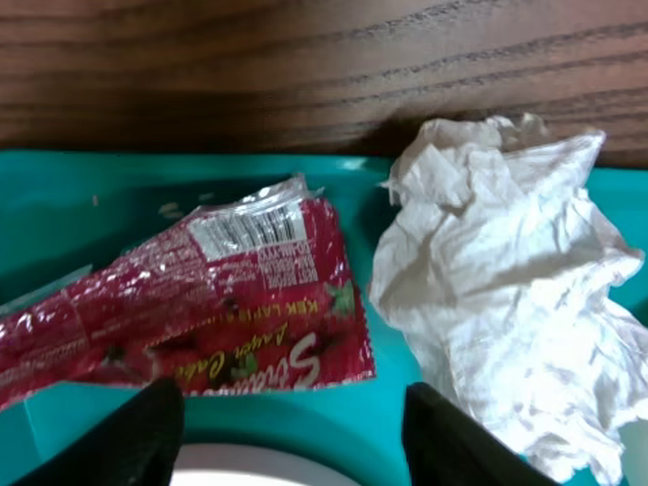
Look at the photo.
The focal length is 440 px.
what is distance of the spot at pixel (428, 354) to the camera 112 mm.
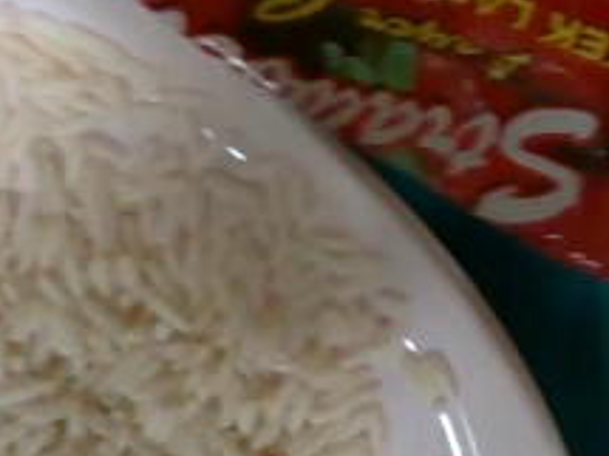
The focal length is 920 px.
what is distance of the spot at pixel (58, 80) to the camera 113 mm.
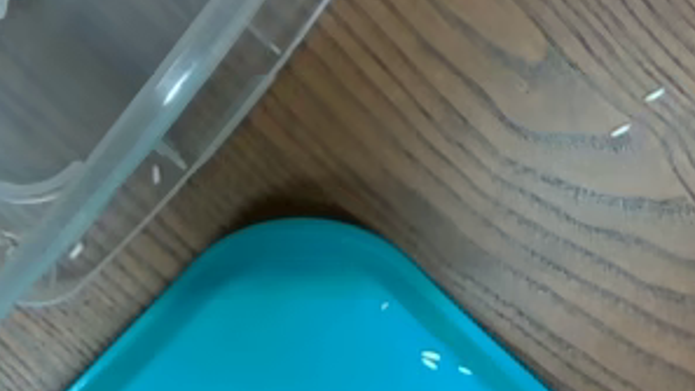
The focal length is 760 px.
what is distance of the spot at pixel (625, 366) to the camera 261 mm.
